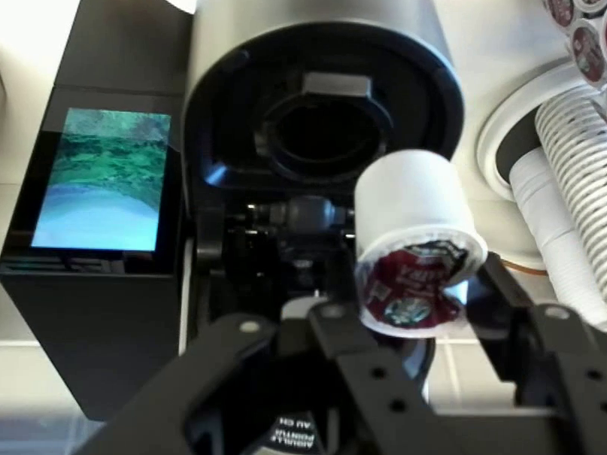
So how far away from us is the capsule at x=418, y=241 in this picture? I need it in centimetres. Format: JSON
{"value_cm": 15.7}
So which is further, the coffee maker at x=321, y=126 or pixel x=262, y=27? Format: JSON
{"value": "coffee maker at x=321, y=126"}
Need the farther of pixel x=243, y=330 and pixel x=460, y=310 from the camera. Format: JSON
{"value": "pixel x=460, y=310"}
